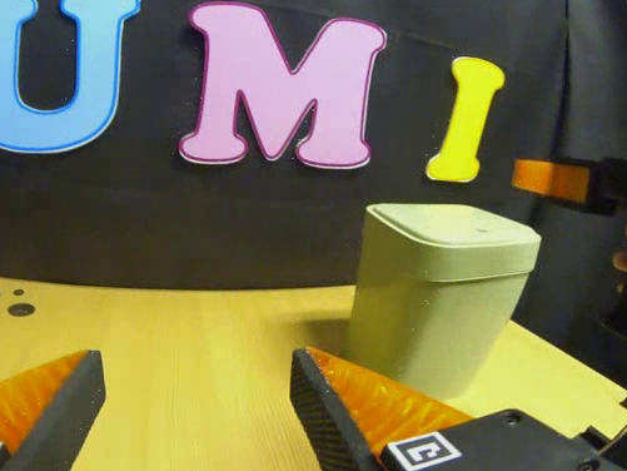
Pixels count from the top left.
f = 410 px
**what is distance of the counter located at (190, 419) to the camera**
Approx. 450 millimetres

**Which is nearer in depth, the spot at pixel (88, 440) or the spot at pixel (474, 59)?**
The spot at pixel (88, 440)

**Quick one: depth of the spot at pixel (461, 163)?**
Approx. 814 millimetres

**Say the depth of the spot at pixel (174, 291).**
Approx. 783 millimetres

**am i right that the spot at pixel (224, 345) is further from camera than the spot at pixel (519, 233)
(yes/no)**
Yes

